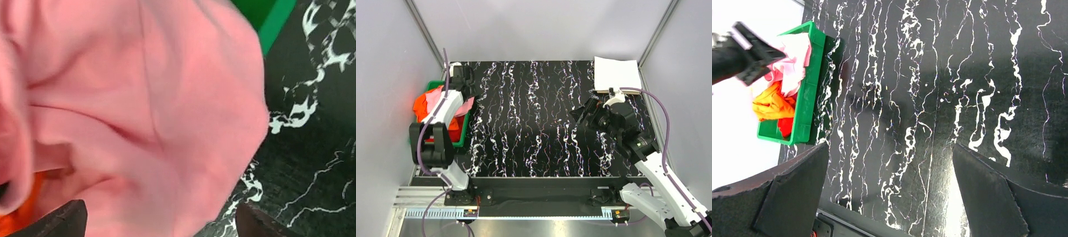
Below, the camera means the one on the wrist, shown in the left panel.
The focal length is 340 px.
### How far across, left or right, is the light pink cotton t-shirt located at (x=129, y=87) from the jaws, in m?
Approximately 0.018 m to the left.

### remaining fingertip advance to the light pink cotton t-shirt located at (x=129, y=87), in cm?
Around 7.2 cm to go.

